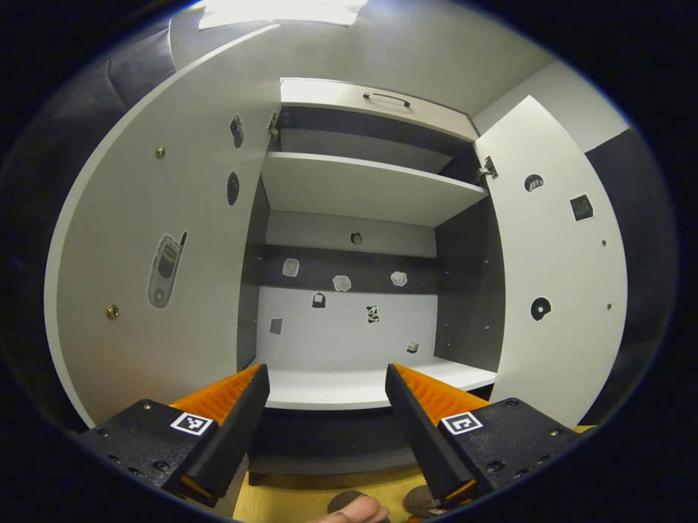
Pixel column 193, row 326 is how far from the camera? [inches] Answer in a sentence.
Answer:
That's 5.5 in.
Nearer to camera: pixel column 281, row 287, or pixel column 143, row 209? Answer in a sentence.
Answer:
It's pixel column 143, row 209.
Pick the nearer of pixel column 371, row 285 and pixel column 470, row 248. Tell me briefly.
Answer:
Pixel column 470, row 248, I think.
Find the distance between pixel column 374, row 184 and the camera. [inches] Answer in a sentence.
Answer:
The camera is 17.7 in from pixel column 374, row 184.
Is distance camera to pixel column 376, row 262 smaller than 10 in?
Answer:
No.
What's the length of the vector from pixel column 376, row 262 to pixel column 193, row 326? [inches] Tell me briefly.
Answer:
About 19.6 in.
